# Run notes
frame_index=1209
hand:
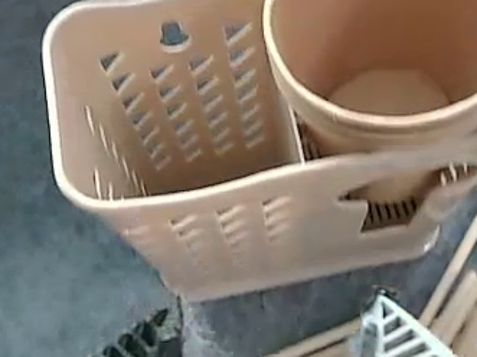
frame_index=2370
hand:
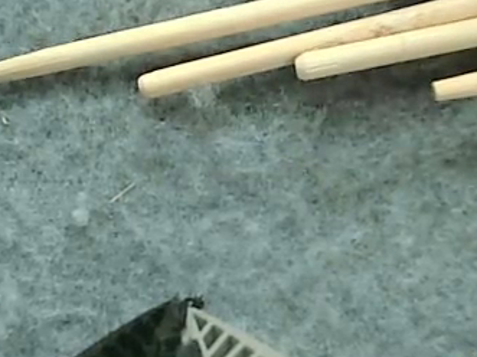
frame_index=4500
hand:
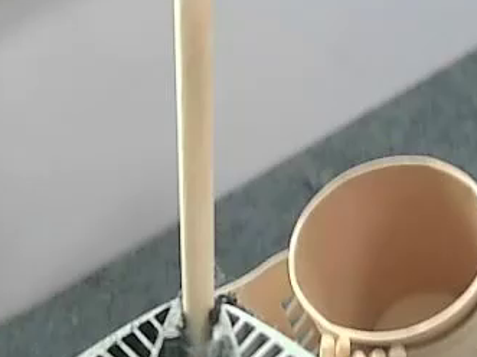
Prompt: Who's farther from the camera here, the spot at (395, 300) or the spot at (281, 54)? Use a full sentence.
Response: Checking the spot at (395, 300) against the spot at (281, 54), the farther from the camera turns out to be the spot at (281, 54).

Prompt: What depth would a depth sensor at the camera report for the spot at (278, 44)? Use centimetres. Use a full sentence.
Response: The camera is separated from the spot at (278, 44) by 47.9 cm.

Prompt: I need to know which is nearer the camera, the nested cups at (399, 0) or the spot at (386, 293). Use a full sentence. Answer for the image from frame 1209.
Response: Comparing how far the nested cups at (399, 0) and the spot at (386, 293) are from the camera, the nearer is the nested cups at (399, 0).

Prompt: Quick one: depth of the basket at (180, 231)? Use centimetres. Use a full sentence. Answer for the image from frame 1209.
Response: The distance between the camera and the basket at (180, 231) comes out to 22.2 cm.

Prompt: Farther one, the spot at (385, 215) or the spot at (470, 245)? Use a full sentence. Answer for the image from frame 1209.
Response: Seen from the camera, of the spot at (385, 215) and the spot at (470, 245) the further one is the spot at (470, 245).

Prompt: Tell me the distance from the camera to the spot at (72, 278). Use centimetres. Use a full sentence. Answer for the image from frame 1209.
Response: Seen from the camera, the spot at (72, 278) lies at a depth of 34.4 cm.

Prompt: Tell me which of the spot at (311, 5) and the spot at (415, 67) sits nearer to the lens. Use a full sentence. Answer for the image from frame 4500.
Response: Of the spot at (311, 5) and the spot at (415, 67), the shallower in depth is the spot at (311, 5).

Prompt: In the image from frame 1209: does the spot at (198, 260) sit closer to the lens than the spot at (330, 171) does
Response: No

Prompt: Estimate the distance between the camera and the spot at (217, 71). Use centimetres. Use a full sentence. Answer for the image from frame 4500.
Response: Along the camera's viewing axis, the spot at (217, 71) is 47.1 cm out.

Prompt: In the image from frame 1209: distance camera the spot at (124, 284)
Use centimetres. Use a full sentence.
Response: The distance between the lens and the spot at (124, 284) is 34.0 cm.

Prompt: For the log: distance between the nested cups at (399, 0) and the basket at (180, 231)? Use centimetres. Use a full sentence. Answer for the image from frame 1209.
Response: The real-world distance between the nested cups at (399, 0) and the basket at (180, 231) is approximately 10.8 cm.

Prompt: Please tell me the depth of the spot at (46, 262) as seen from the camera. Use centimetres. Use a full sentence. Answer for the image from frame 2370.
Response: Relative to the camera, the spot at (46, 262) sits at a depth of 14.2 cm.

